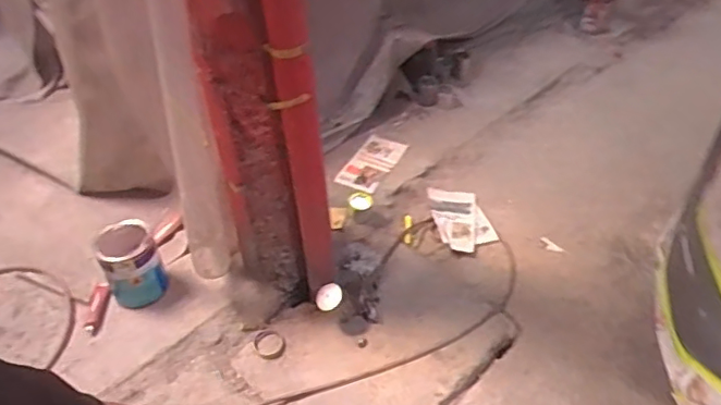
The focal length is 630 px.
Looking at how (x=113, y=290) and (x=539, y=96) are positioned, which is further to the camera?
(x=539, y=96)

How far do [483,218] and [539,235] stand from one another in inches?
7.06

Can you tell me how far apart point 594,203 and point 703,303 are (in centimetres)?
82.0

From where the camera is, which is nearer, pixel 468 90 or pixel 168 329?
pixel 168 329

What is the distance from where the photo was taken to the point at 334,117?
6.593 feet

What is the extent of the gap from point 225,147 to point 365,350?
64.3 cm

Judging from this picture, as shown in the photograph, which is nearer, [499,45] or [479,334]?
[479,334]

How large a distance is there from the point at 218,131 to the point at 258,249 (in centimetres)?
37.7

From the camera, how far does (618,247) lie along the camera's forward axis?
6.284 feet

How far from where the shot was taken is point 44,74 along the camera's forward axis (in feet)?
5.807

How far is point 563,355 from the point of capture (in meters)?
1.665

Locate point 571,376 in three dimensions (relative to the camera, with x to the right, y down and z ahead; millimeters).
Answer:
(545, 449, 1619)

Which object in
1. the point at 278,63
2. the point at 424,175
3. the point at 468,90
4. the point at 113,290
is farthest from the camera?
the point at 468,90

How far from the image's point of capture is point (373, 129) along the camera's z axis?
207.9 centimetres

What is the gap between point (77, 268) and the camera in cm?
158.9

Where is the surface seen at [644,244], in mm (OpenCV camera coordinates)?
(863, 127, 1905)

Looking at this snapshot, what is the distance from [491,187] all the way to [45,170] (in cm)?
137.6

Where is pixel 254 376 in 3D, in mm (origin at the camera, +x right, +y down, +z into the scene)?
(-264, 431, 1556)

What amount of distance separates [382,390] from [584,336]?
0.580 metres

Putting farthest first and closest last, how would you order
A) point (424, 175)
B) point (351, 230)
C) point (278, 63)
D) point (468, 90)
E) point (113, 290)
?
point (468, 90)
point (424, 175)
point (351, 230)
point (113, 290)
point (278, 63)

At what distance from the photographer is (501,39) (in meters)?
2.510

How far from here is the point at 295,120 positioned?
4.094ft

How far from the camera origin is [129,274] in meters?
1.505
